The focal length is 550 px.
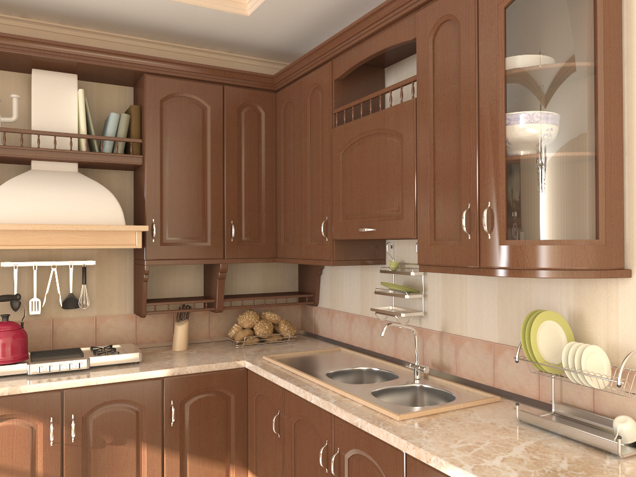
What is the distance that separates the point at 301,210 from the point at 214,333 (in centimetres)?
94

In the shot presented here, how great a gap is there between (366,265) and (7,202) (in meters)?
1.67

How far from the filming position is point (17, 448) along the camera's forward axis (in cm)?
217

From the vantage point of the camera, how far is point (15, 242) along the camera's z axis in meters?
2.34

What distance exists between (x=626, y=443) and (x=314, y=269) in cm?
198

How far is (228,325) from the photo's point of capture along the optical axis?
126 inches

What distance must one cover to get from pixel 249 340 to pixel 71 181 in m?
1.21

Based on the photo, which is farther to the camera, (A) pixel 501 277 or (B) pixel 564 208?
(A) pixel 501 277

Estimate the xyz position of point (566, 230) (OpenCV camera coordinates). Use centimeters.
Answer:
(71, -2, 158)

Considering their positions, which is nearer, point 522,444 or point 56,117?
point 522,444

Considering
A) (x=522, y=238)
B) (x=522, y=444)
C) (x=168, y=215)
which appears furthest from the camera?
(x=168, y=215)

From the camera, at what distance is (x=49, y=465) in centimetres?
222

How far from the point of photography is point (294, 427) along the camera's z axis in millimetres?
2199

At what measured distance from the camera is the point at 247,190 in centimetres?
296

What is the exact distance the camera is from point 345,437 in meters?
1.84

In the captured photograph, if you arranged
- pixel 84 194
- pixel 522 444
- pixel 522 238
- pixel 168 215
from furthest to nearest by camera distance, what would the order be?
1. pixel 168 215
2. pixel 84 194
3. pixel 522 238
4. pixel 522 444

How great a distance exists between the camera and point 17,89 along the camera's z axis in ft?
8.88

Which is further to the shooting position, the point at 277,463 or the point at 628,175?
the point at 277,463

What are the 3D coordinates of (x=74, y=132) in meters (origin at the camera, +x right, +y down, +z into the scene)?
(-1.18, -0.51, 2.66)

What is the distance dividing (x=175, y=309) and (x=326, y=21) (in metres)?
1.73

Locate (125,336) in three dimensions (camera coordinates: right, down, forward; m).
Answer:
(-1.02, 0.52, 2.93)

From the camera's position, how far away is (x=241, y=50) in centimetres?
315

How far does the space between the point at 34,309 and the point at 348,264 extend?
61.3 inches
